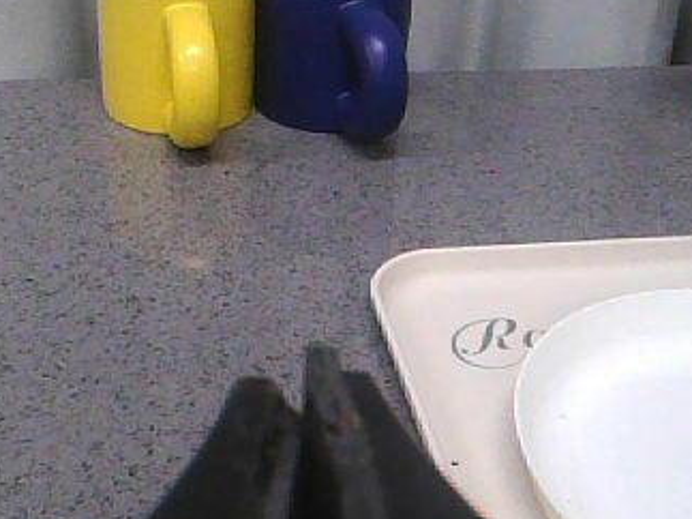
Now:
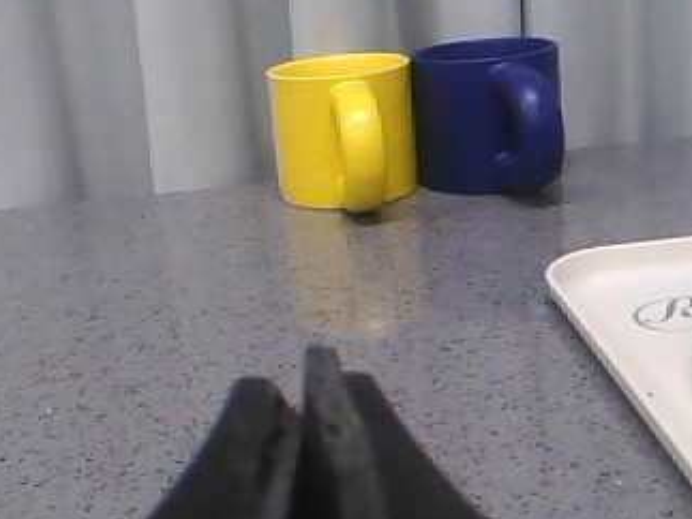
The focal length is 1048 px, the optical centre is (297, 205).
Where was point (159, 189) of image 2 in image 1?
out of view
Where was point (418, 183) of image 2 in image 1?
[253, 108]
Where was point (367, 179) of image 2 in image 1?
[197, 117]
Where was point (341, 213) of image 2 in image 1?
[167, 142]
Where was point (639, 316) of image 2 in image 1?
[457, 342]
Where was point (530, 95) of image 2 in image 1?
[377, 43]
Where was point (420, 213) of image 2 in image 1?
[251, 152]
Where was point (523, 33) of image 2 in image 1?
out of view
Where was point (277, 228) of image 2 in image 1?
[96, 156]
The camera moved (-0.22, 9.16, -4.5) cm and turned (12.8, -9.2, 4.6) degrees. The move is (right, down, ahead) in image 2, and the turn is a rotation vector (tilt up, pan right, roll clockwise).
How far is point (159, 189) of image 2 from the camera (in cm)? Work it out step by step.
Same point in image 1: out of view, so can't triangulate
Depth ≈ 71.9 cm
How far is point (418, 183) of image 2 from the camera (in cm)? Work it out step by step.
Same point in image 1: (253, 108)
Lens distortion: small
Without the rotation = (253, 108) rotated by (-12.8, 9.2, -4.6) degrees = (424, 341)
Disparity in y = 341 - 183 = 158 px
Pixels from centre = 341 - 205 = 136 px
Depth = (focal length × move down - pixels from centre × move ahead) / disparity = (1048 × 9.16 - 136 × (-4.5)) / 158 = (9599.68 - (-612)) / 158 = 10211.68 / 158 = 64.6 cm
